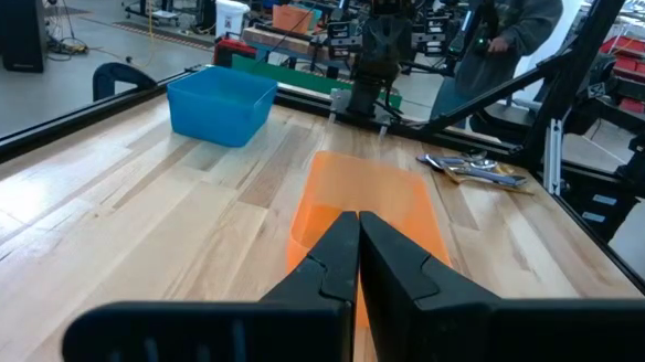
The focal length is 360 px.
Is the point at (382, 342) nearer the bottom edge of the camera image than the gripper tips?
Yes.
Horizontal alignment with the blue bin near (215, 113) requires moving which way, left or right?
I'd say left.
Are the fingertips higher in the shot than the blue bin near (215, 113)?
No.
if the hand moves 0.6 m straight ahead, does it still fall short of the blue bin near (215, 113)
no
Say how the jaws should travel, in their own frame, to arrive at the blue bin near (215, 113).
Move the gripper 0.166 m left, 0.045 m down and 0.394 m forward.
